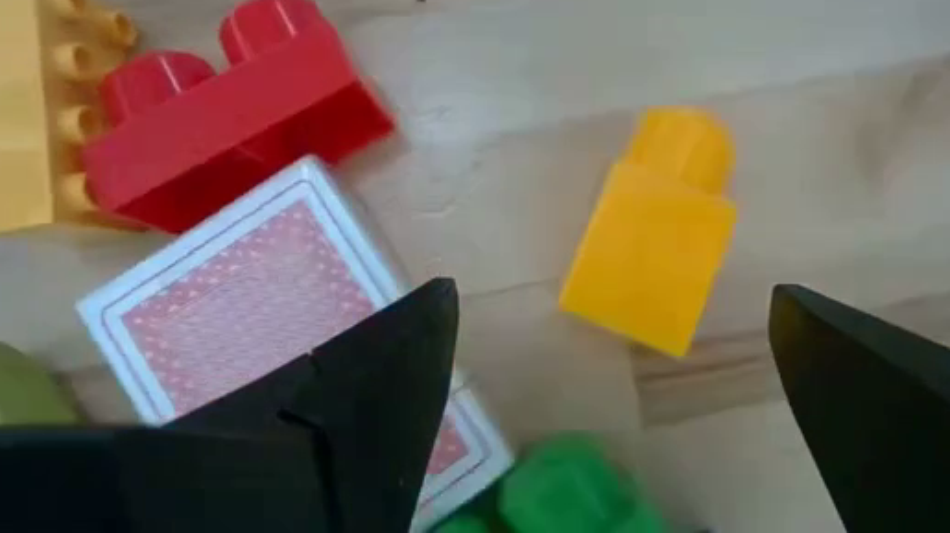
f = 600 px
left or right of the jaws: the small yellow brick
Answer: Right.
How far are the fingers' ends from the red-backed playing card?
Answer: 9.0 cm.
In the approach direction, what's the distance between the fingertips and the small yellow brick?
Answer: 2.6 cm.
